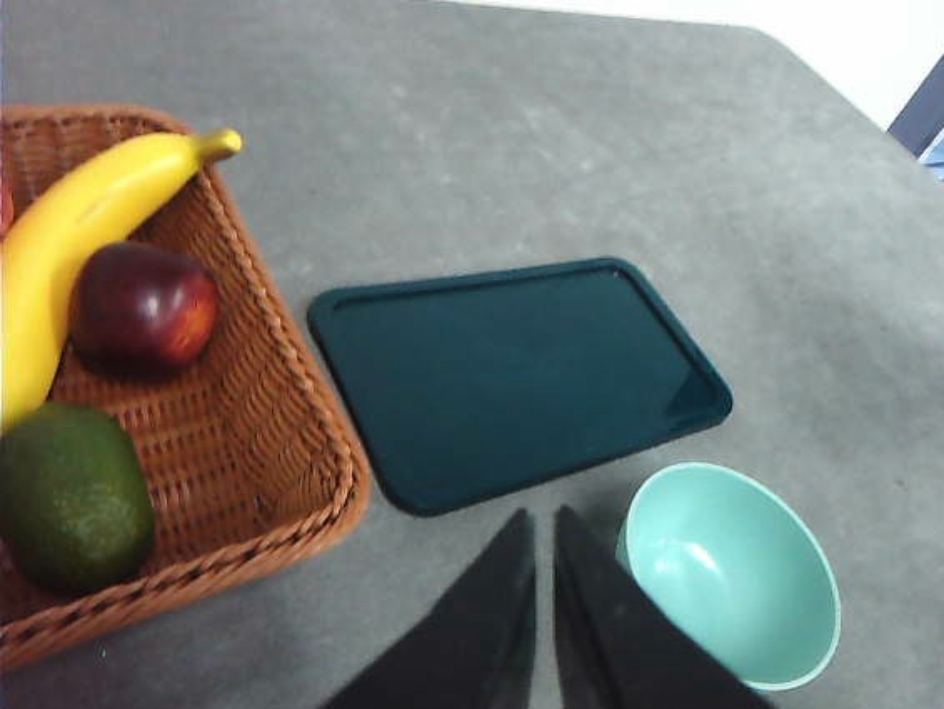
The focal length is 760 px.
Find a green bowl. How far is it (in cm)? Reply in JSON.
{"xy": [731, 571], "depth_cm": 43.3}
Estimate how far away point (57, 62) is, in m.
0.538
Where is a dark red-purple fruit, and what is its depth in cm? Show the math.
Location: (145, 306)
Edge pixels: (134, 378), (154, 246)
Size in the image = sqrt((154 - 134)**2 + (378 - 246)**2) = 134 px
True size ~ 6.3 cm
Depth = focal length * true size / size in the image = 760 * 6.3 / 134 = 35.7 cm
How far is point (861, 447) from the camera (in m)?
0.572
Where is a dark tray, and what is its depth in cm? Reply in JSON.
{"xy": [516, 374], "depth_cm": 48.9}
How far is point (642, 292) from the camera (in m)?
0.595
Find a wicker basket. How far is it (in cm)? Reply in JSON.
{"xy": [276, 431], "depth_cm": 36.0}
